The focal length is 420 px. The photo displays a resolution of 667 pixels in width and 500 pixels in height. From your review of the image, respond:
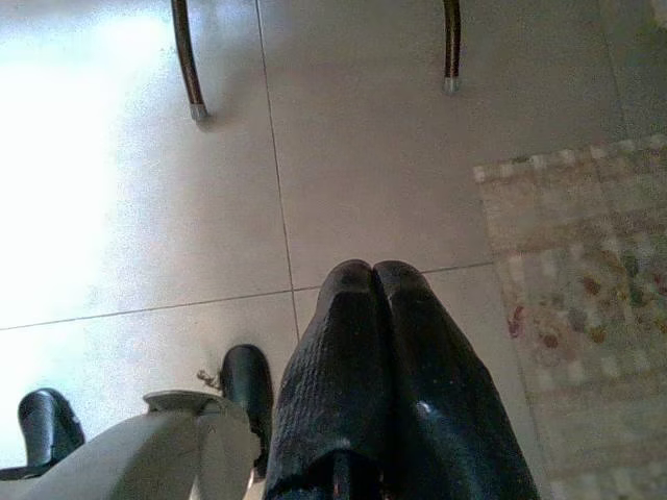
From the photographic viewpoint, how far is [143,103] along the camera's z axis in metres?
0.715

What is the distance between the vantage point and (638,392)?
687 millimetres

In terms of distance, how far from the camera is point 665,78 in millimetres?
756

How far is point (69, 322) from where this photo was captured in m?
0.666

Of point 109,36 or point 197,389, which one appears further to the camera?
point 109,36

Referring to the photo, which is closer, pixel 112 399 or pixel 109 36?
pixel 112 399

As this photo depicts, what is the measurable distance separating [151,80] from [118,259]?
0.310 meters

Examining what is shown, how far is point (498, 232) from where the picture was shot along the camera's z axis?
2.344 feet

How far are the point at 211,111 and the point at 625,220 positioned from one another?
2.413 ft

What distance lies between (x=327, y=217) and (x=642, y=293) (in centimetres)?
54.6

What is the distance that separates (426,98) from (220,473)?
64.3 cm

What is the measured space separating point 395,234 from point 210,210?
1.014 ft

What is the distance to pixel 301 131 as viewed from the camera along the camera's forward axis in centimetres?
71.5

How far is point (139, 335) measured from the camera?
66.4cm

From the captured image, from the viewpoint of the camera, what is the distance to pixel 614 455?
2.217ft

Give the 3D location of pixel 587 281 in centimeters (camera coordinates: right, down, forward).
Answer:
(43.0, 6.4, 70.8)

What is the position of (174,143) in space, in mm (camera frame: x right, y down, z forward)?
(-266, -169, 707)

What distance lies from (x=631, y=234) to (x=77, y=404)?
948mm

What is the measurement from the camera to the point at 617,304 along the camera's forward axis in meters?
0.703

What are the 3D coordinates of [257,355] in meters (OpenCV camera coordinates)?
(-0.117, 0.174, 0.657)

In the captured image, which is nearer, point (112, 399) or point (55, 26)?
point (112, 399)
